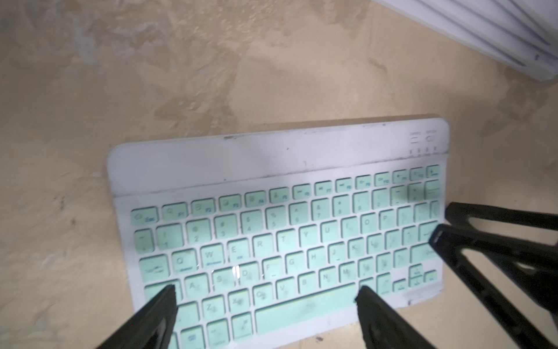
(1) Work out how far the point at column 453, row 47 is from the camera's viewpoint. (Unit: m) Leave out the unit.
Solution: 0.15
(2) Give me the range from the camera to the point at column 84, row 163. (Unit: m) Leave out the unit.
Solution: 0.10
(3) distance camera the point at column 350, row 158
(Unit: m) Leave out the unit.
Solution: 0.14
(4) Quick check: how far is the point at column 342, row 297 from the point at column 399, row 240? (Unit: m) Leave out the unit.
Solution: 0.06
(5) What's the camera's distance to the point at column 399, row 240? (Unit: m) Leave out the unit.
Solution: 0.17
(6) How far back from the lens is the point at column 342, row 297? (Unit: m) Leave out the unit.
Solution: 0.16
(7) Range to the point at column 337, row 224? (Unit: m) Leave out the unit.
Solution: 0.15
